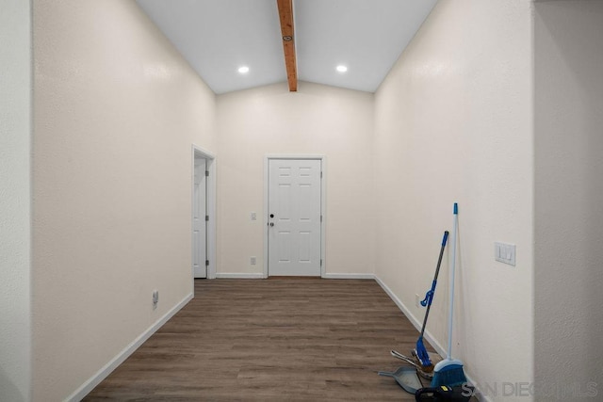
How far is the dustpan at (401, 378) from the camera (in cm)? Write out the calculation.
Opposite edges: (379, 371), (415, 393)
Real size ≈ 29.0 cm
Size in the image = √((415 - 379)² + (393 - 371)²) = 42 px
Focal length ≈ 290 px
Depth = focal length · real size / size in the image = 290 · 29.0 / 42 = 200.2 cm
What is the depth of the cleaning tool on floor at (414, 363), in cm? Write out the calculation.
Opposite edges: (391, 349), (431, 378)
Real size ≈ 35.8 cm
Size in the image = √((431 - 391)² + (378 - 349)²) = 49 px
Depth = focal length · real size / size in the image = 290 · 35.8 / 49 = 211.9 cm
